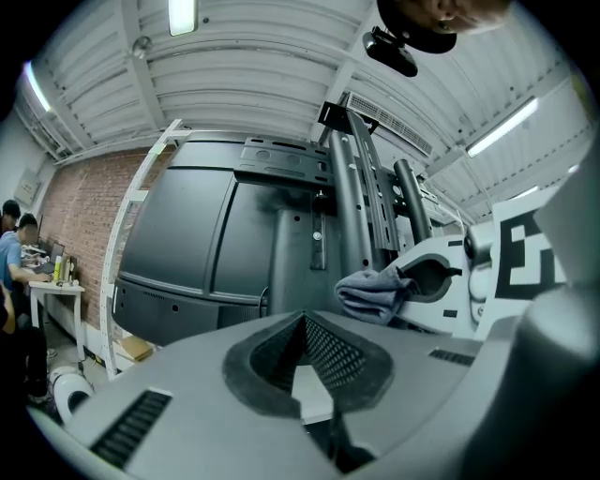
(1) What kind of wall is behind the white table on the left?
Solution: A brick wall
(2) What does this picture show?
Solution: A fisheye view from a gripper in a workshop-like room, with a large dark panel on a stand, a grey-blue cloth, a brick wall and people working at the left.
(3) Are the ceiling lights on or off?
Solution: The ceiling lights are on.
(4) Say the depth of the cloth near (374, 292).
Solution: 11.8 centimeters.
